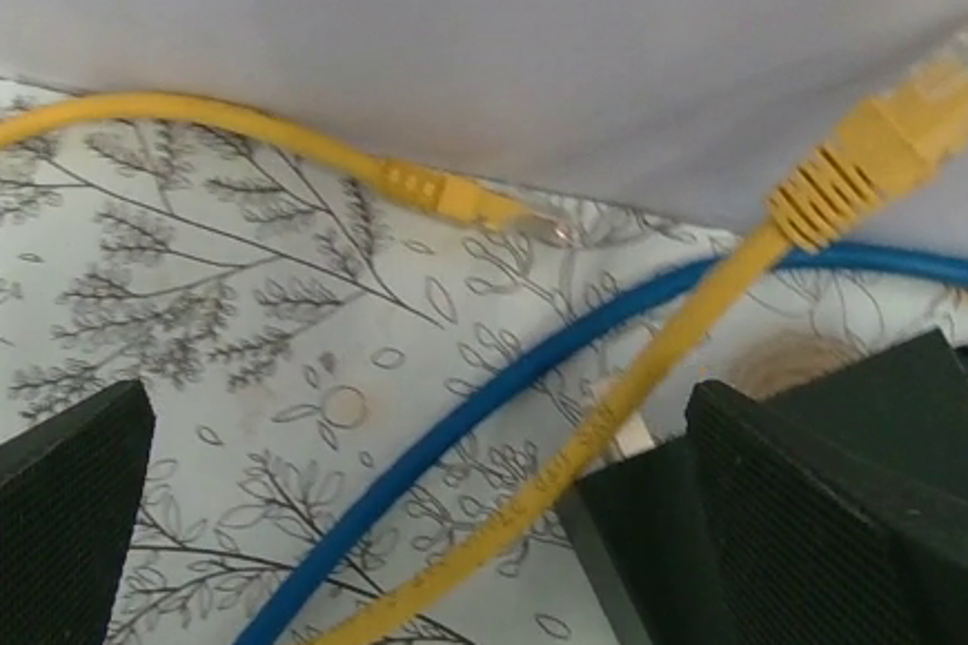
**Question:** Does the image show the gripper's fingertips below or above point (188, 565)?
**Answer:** above

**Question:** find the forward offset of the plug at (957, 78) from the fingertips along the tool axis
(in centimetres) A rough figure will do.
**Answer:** ~2 cm

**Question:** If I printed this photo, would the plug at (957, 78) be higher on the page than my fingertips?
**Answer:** yes

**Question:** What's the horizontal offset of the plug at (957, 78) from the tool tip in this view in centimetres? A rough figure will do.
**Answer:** 7 cm to the right

